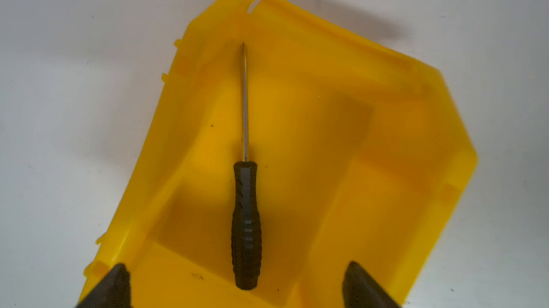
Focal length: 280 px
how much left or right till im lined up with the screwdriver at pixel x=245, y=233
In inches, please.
0.3 in right

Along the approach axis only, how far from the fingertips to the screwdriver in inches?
2.4 in

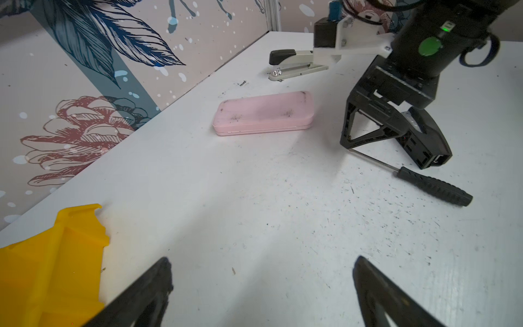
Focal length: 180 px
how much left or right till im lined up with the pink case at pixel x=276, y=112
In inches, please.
1.4 in right

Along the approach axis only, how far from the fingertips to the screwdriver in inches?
5.1 in

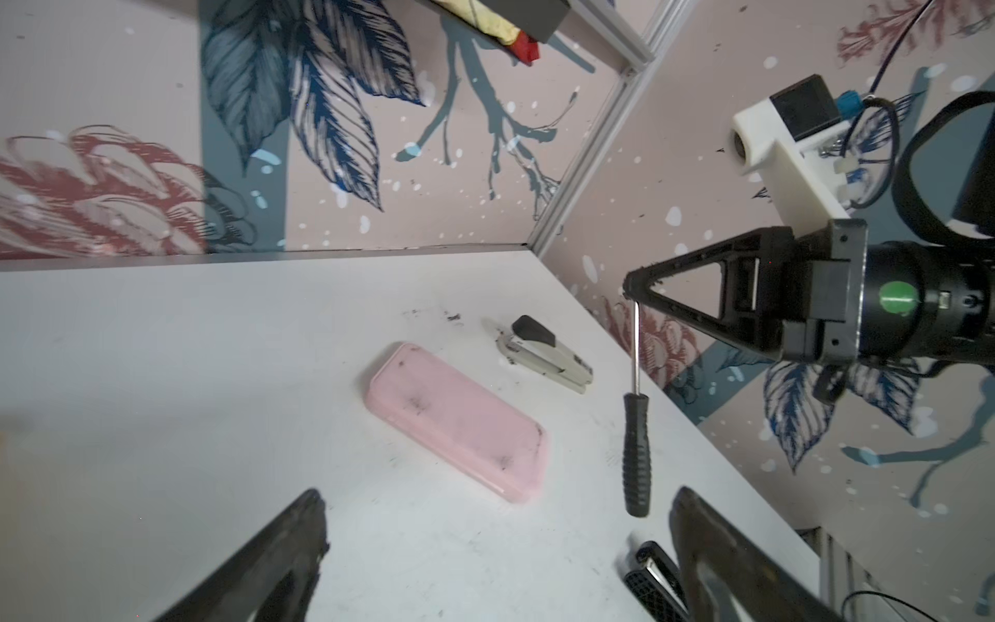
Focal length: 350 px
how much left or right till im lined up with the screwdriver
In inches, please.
3.7 in right

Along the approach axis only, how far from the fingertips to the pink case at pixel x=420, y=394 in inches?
9.0 in

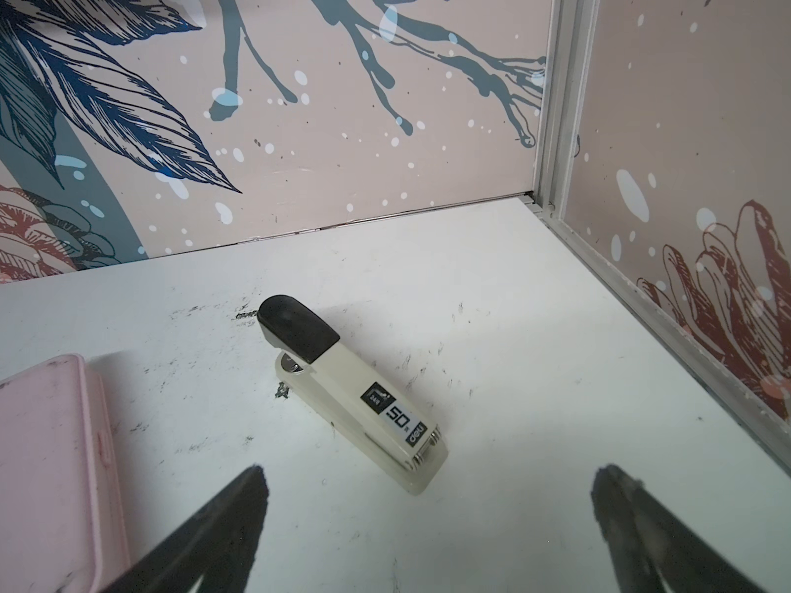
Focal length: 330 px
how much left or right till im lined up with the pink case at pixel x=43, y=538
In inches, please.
7.2 in left

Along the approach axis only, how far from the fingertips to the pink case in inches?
1.2 in

